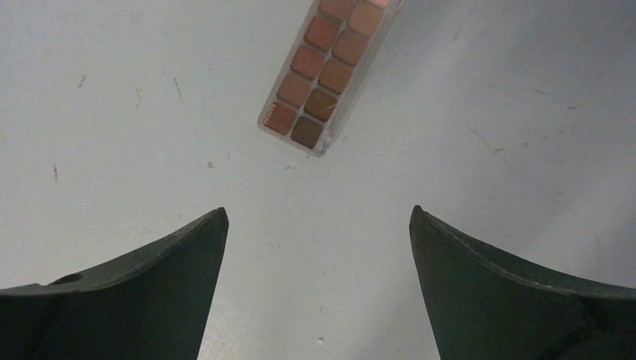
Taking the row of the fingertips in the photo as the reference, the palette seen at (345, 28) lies above it.
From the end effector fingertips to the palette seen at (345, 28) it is 5 inches.
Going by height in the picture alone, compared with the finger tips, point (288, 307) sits lower.
